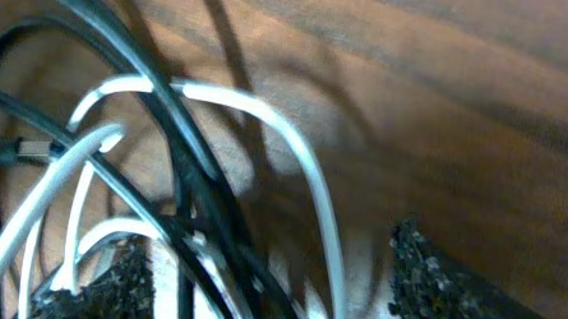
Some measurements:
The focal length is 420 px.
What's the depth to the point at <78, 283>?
I'd estimate 13.8cm.
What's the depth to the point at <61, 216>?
I'd estimate 14.0cm.
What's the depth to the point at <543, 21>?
I'd estimate 8.8cm.
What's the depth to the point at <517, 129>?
I'd estimate 9.1cm.
